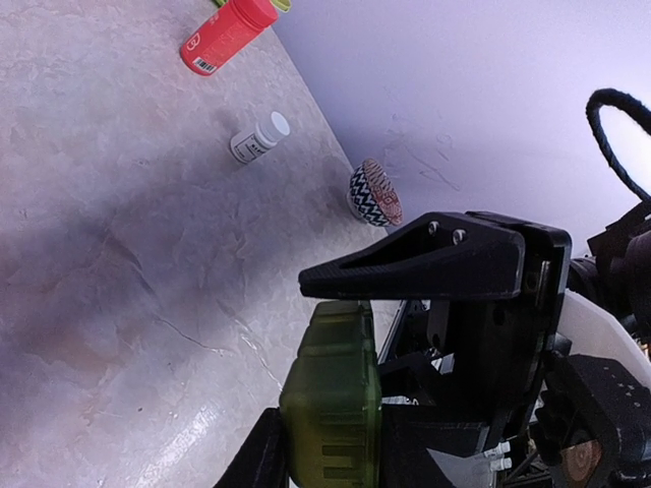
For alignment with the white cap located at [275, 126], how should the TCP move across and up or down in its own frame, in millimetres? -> You'd move 51mm to the left and 42mm up.
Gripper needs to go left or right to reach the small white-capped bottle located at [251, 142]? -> left
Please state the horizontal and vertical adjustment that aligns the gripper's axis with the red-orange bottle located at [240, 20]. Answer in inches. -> Go 3.4in to the left and 6.1in up.
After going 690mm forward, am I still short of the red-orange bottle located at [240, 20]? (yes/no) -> no
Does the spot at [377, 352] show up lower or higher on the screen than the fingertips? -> The spot at [377, 352] is higher in the camera image.
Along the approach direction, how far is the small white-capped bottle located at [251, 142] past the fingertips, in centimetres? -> 29.7cm or so.
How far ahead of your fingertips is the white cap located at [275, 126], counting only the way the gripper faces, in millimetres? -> About 293mm along the axis.
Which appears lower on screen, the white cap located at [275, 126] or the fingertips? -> The fingertips are lower in the photo.
